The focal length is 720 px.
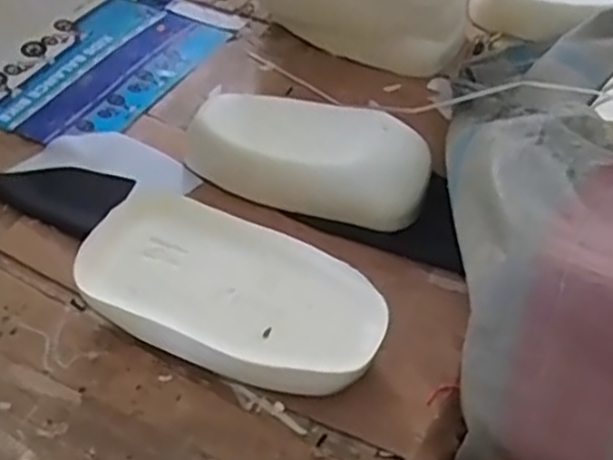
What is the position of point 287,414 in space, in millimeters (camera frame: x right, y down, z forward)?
(-22, 218, 850)

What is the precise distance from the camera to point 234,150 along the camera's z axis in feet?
3.486

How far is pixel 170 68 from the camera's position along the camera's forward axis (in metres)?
1.323

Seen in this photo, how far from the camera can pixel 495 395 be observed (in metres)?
0.775

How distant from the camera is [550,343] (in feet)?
2.460

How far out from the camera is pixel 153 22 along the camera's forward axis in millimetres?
1444

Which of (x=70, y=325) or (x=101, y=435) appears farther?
(x=70, y=325)

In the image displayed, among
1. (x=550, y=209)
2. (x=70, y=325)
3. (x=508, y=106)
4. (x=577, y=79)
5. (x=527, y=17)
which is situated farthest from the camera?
(x=527, y=17)

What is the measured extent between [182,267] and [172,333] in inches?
4.49

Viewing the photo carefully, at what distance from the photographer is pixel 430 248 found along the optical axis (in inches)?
40.57

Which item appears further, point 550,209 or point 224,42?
point 224,42

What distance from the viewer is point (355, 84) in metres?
1.303

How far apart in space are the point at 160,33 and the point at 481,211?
853 mm

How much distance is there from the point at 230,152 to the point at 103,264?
0.911ft

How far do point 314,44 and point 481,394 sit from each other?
2.778 ft

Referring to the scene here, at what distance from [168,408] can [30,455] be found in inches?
6.17

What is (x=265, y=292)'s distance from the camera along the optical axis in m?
0.890

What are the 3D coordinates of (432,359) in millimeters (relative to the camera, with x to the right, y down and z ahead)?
(158, 163, 901)

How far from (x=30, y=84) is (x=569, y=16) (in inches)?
40.75

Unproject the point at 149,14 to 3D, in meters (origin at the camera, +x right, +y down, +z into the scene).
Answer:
(-0.319, -0.436, 1.464)

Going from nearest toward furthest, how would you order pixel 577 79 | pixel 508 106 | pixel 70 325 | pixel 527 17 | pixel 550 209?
pixel 550 209
pixel 70 325
pixel 508 106
pixel 577 79
pixel 527 17

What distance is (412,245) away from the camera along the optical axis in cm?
103.5

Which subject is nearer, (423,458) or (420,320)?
(423,458)
